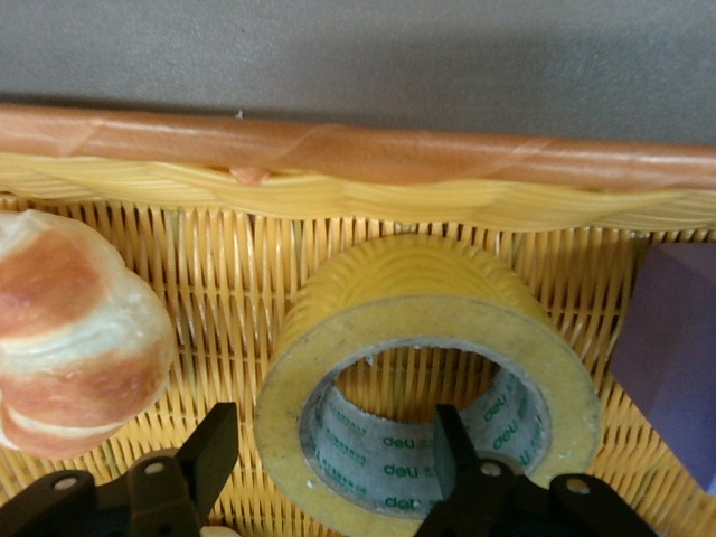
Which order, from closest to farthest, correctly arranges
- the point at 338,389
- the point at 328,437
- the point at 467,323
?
the point at 467,323
the point at 328,437
the point at 338,389

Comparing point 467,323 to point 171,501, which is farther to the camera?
point 467,323

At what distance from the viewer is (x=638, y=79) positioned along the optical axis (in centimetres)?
14.6

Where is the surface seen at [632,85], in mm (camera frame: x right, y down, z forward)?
(93, -64, 147)

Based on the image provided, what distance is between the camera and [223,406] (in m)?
0.149

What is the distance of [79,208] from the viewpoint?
161 mm

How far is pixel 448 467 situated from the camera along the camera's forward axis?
0.130 meters

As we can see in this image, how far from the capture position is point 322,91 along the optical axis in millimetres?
148

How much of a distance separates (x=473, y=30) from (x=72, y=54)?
13.4cm

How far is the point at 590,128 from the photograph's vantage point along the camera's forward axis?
15.3cm

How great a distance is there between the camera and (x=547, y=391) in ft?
0.436

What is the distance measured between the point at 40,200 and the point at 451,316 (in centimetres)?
14.9

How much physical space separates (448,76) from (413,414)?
143mm

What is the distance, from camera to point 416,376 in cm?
19.5

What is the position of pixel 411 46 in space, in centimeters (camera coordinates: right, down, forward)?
(1.6, -7.5, 14.3)

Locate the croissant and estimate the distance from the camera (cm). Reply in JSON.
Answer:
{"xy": [73, 335], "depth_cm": 13.1}

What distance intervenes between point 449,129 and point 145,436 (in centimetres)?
19.6
